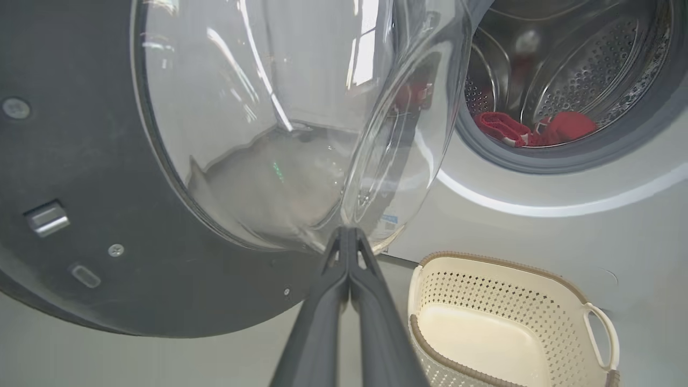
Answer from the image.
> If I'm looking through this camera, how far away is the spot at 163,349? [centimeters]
40.0 cm.
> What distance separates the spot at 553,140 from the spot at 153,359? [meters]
0.727 m.
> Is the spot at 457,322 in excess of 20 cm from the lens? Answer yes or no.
Yes.
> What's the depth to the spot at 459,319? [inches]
19.5 in.
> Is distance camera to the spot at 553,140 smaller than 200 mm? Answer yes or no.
No.
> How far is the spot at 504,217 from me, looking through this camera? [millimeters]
472 mm.
